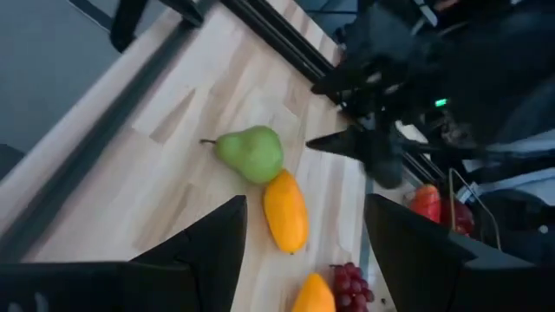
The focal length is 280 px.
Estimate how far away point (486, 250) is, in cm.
6.3
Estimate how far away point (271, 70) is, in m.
0.51
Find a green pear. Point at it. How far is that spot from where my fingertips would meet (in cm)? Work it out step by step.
Where the fingertips would meet: at (306, 208), depth ≈ 11.0 cm
Green pear: at (249, 150), depth ≈ 35.9 cm
Ahead = object depth − fingertip depth = 35.9 − 11.0 = 24.9 cm
Right of the fingertips ≈ -4.9 cm
Down from the fingertips ≈ -3.0 cm
Total distance = √(ahead² + right² + down²) = √(24.9² + (-4.9)² + (-3.0)²) = 25.6 cm
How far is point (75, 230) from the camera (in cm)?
25.5
